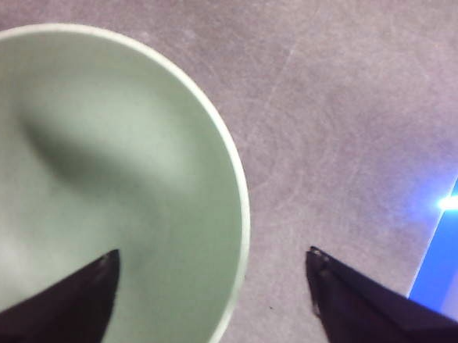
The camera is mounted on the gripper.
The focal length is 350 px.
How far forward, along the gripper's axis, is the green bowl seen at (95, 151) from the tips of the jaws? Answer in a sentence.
The forward distance from the fingertips along the gripper's axis to the green bowl is 3.3 inches.

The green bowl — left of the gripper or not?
Yes.

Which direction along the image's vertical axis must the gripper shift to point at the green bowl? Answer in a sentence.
To face the green bowl head-on, the arm should shift in its camera frame up.

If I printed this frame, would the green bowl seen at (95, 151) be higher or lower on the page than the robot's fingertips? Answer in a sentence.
The green bowl seen at (95, 151) is higher in the frame.

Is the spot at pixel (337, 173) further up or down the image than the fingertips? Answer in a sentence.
In the image, the spot at pixel (337, 173) appears further up.

